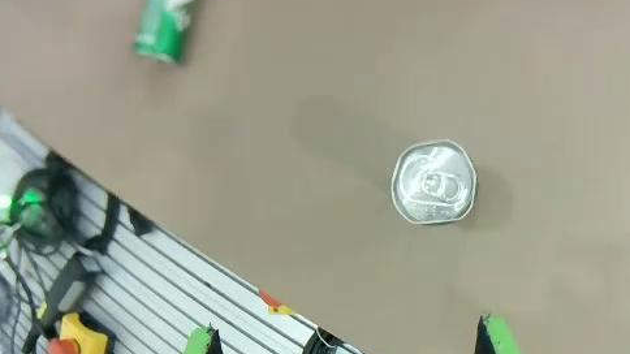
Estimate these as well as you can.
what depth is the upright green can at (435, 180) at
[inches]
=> 10.4 in.
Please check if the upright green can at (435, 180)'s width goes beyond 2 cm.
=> Yep.
